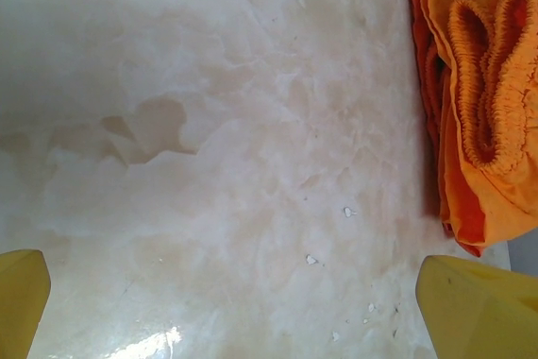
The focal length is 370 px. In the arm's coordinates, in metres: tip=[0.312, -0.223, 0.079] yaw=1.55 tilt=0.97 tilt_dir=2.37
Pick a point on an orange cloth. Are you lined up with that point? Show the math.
Orange cloth: pixel (474, 29)
Going straight down, the gripper lands at: (111, 250)
Offset right in the picture ≈ 0.311 m
Offset up in the picture ≈ 0.179 m
Picture right, in the arm's axes = (cos(yaw), sin(yaw)) = (cos(1.55), sin(1.55)) = (0.021, 1.000)
Picture up, in the arm's axes = (-sin(yaw), cos(yaw)) = (-1.000, 0.021)
Move = offset right · picture right + offset up · picture up = 0.311 · (0.021, 1.000) + 0.179 · (-1.000, 0.021) = (-0.172, 0.315) m
New position = tip + move = (0.312, -0.223) + (-0.172, 0.315) = (0.140, 0.092) m
Length of the move = √((-0.172)² + 0.315²) = 0.359 m
Lined up (within 0.02 m)? 0.359 ≥ 0.02, so no
